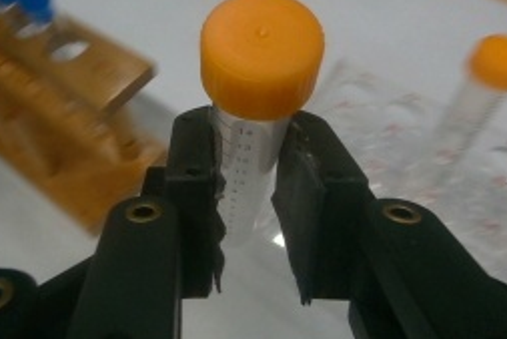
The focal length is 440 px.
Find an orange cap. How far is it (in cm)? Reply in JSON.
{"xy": [261, 31], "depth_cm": 6.9}
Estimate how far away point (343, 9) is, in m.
0.367
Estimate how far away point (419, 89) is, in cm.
30.9
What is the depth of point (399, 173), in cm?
18.8
